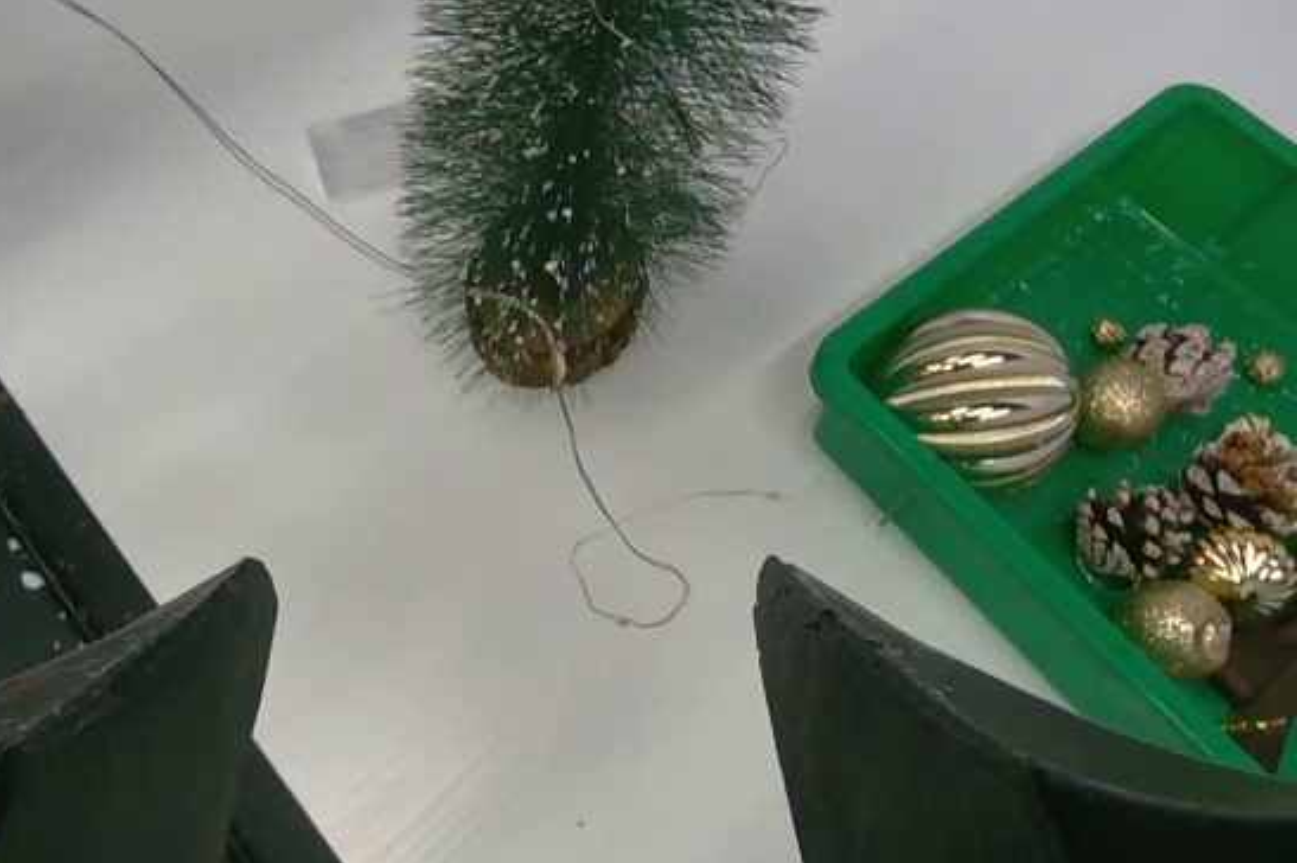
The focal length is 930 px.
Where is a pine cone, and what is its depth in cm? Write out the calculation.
Location: (1136, 534)
Edge pixels: (1128, 578), (1138, 491)
Size in pixels = sqrt((1138 - 1128)**2 + (578 - 491)**2) = 88 px
Real size ~ 3.3 cm
Depth = focal length * real size / size in pixels = 930 * 3.3 / 88 = 34.9 cm
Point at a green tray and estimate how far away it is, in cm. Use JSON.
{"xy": [1167, 224], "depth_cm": 44.1}
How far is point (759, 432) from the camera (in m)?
0.399
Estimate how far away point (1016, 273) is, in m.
0.426
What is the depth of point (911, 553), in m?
0.377
